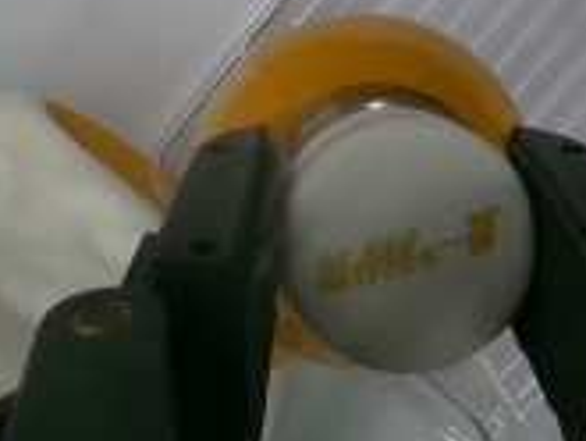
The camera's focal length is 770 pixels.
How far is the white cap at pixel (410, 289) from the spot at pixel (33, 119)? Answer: 12.4 centimeters
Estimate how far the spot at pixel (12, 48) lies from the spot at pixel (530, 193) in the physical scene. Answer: 19.9 centimeters
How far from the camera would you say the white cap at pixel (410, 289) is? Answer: 8.8 centimeters
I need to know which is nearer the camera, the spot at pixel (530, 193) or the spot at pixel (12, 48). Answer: the spot at pixel (530, 193)
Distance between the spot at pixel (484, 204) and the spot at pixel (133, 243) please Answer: 10.7 centimeters
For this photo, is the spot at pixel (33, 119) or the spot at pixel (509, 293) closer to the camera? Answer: the spot at pixel (509, 293)
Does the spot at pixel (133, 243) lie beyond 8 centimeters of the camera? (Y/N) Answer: Y
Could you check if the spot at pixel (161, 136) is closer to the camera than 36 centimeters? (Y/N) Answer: Y
